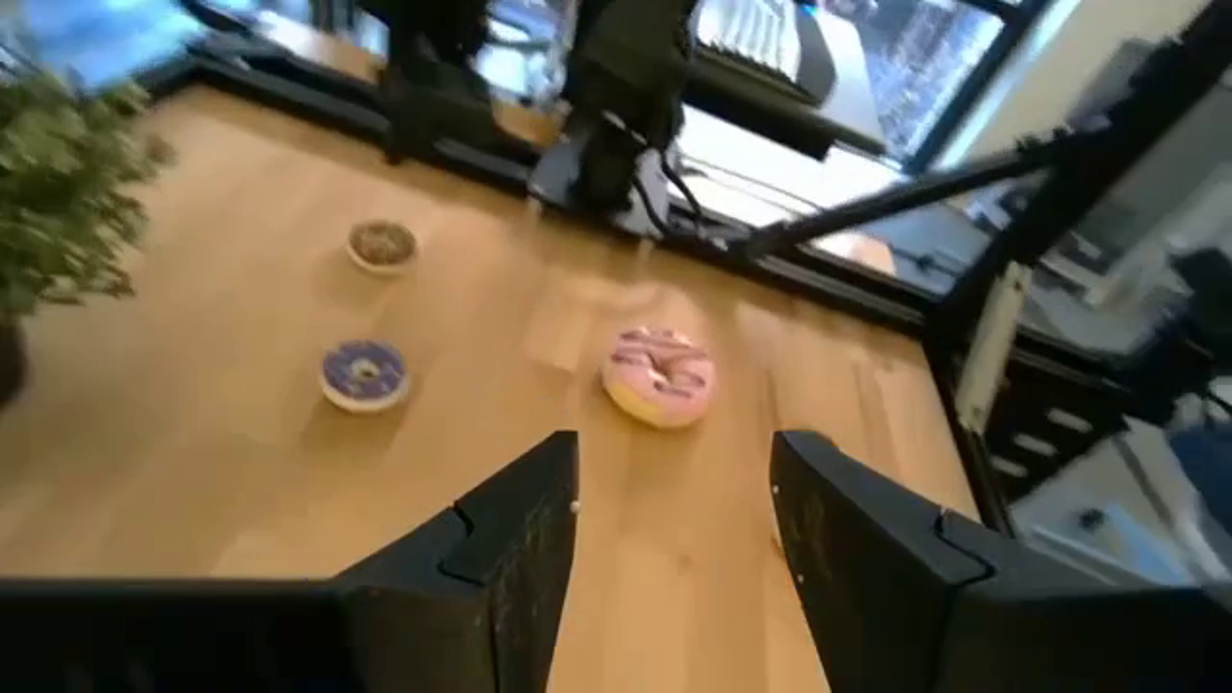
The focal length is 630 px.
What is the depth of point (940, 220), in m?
2.328
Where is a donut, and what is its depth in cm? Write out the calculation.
Position in the image: (657, 366)
Opposite edges: (610, 352), (708, 401)
Span in the image = sqrt((708 - 610)**2 + (401 - 352)**2) = 110 px
Physical span ~ 7.5 cm
Distance from the camera = focal length * physical span / span in the image = 630 * 7.5 / 110 = 43.0 cm
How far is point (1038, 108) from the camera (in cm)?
250.5
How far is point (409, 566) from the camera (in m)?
0.060
